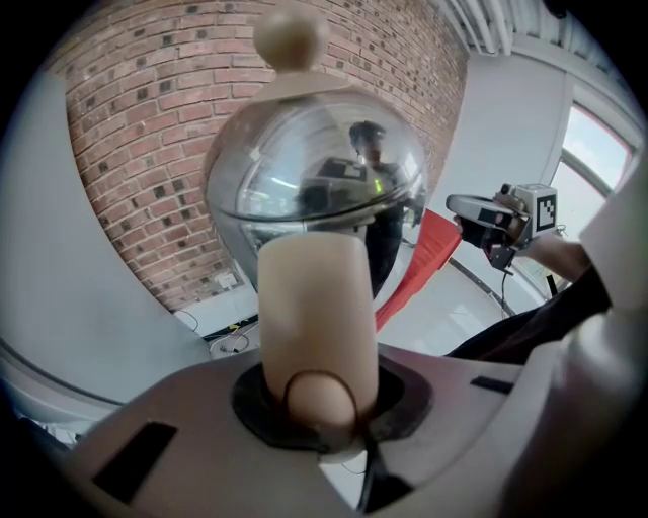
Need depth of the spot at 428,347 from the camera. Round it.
93 cm

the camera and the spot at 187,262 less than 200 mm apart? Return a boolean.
false

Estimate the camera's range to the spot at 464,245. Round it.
138 cm

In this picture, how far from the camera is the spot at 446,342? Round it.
95 cm

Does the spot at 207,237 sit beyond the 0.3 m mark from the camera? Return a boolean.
true

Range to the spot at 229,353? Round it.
83 cm

